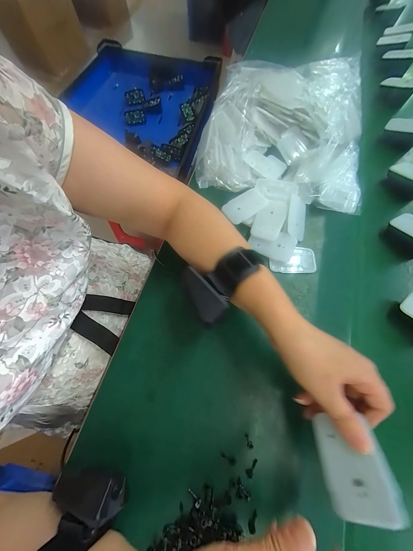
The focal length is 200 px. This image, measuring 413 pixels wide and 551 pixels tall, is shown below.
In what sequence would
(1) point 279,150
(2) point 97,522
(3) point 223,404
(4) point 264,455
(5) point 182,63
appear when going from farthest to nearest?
(5) point 182,63 → (1) point 279,150 → (3) point 223,404 → (4) point 264,455 → (2) point 97,522

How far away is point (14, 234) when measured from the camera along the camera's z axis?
160 mm

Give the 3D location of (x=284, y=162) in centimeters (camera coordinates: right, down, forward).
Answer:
(14.4, -20.8, 37.1)

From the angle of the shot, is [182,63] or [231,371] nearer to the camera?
[231,371]

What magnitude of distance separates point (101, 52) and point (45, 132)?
88.5 cm

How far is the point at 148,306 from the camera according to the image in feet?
1.00

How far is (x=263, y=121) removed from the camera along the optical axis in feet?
1.16

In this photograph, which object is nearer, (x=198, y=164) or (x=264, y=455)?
(x=264, y=455)

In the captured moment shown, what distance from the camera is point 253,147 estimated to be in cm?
35.7

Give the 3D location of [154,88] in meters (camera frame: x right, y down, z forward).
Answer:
(-0.181, -0.656, 0.711)

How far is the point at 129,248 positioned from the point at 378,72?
69.6 cm

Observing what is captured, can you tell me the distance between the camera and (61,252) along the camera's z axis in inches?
7.69

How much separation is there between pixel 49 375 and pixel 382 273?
1.634 feet

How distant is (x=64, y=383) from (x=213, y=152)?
0.42 meters

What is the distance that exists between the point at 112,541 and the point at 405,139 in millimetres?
677

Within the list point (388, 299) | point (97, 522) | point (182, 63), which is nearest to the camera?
point (97, 522)

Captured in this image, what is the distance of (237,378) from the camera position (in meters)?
0.28

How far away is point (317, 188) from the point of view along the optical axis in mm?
318

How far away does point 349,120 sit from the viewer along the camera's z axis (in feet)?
1.10

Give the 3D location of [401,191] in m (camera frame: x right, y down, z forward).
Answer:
(0.337, -0.145, 0.349)

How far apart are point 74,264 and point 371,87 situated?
0.72 meters

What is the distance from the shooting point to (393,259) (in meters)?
0.32
